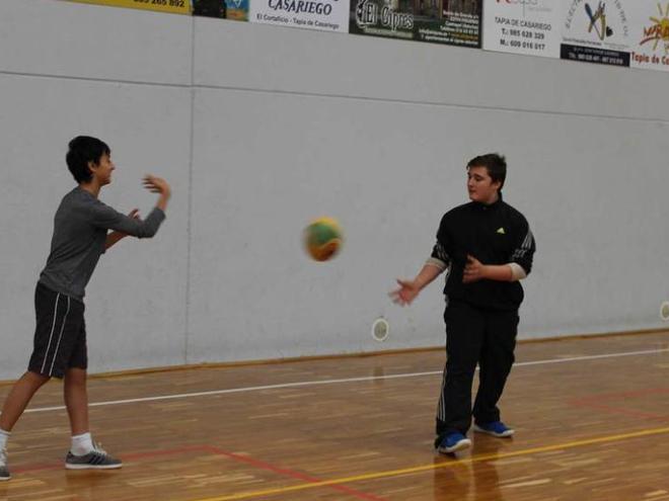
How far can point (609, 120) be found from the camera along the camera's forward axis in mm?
13070

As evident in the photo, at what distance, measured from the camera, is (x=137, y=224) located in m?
6.20

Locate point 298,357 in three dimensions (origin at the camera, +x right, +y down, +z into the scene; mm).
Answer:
(-328, 981, 10736)

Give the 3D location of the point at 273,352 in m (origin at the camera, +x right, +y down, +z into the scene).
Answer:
(-0.55, 0.92, 10.60)

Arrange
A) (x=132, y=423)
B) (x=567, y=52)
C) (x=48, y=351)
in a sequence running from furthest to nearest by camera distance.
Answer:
(x=567, y=52)
(x=132, y=423)
(x=48, y=351)

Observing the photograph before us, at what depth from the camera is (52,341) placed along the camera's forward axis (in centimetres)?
611

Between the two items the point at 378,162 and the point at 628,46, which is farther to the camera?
the point at 628,46

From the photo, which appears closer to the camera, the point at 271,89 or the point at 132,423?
the point at 132,423

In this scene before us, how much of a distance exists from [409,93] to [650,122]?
3.58 m

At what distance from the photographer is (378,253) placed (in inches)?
445

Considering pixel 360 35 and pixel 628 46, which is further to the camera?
pixel 628 46

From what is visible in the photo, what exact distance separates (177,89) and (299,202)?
1.59 meters

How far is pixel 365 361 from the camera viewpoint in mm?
10780

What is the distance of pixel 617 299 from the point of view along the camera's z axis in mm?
13304

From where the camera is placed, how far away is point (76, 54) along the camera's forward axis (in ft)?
30.6

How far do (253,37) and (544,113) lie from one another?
368 centimetres

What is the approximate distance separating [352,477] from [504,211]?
6.26 ft

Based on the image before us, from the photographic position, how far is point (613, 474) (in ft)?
21.3

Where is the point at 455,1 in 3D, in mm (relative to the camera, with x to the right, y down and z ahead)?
(1199, -2468, 11635)

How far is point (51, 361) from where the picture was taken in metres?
6.09

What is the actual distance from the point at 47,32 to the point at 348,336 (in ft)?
13.0

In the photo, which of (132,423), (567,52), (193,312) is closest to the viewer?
(132,423)

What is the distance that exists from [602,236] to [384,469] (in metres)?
7.23
